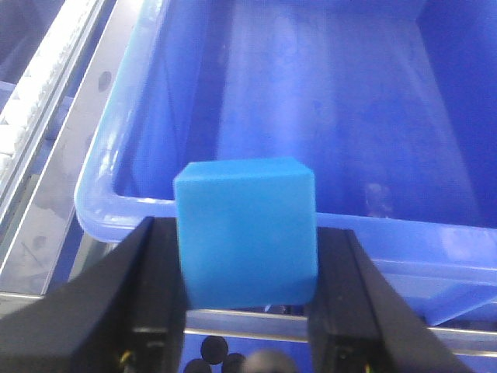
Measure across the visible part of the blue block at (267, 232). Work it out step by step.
Physical span ≈ 3.4 cm
Edges: (178, 237), (316, 230)
Span in pixels = √((316 − 178)² + (237 − 230)²) = 138 px
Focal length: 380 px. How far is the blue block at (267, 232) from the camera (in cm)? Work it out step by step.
Distance = focal length × physical span / span in pixels = 380 × 3.4 / 138 = 9.4 cm
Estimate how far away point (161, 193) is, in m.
0.283
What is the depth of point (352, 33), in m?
0.540
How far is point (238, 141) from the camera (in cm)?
41.0
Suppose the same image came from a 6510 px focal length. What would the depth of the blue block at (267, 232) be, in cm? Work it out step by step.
Distance = focal length × physical span / span in pixels = 6510 × 3.4 / 138 = 160.4 cm
